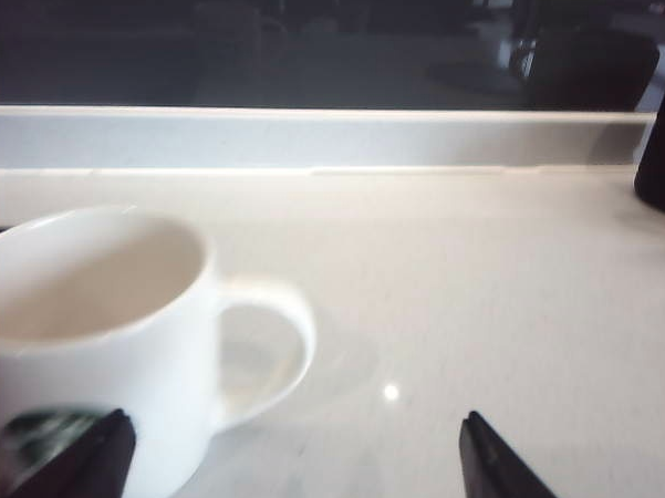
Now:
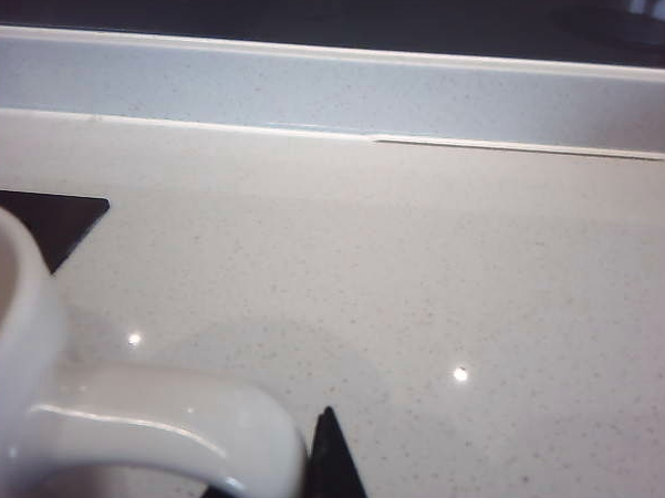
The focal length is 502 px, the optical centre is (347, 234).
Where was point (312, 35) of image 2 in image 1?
[260, 102]
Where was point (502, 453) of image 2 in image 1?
[414, 329]
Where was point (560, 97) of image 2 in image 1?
[433, 135]
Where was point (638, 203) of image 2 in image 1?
[487, 198]
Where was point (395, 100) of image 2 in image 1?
[323, 143]
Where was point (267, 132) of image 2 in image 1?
[231, 172]
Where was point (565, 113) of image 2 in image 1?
[438, 144]
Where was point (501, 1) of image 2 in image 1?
[387, 74]
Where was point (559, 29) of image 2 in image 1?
[426, 90]
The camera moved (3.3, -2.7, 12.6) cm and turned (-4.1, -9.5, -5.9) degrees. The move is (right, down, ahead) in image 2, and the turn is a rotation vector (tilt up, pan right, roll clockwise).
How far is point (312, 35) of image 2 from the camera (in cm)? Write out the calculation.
In image 1: (260, 102)
Lens distortion: small
Corrected for the turn = (260, 102) rotated by (4.1, 9.5, 5.9) degrees = (359, 61)
Disparity in x = 359 - 312 = 47 px
Pixels from centre = 359 - 347 = 12 px
Depth = (focal length * move right - pixels from centre * move ahead) / disparity = (502 * 3.3 - 12 * 12.6) / 47 = (1656.6 - 151.2) / 47 = 1505.4 / 47 = 32.0 cm
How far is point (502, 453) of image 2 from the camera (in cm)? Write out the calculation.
In image 1: (414, 329)
Lens distortion: small
Corrected for the turn = (414, 329) rotated by (4.1, 9.5, 5.9) degrees = (491, 306)
Disparity in y = 306 - 453 = -147 px
Pixels from centre = 306 - 234 = 72 px
Depth = (focal length * move down - pixels from centre * move ahead) / disparity = (502 * (-2.7) - 72 * 12.6) / (-147) = (-1355.4 - 907.2) / (-147) = -2262.6 / (-147) = 15.4 cm
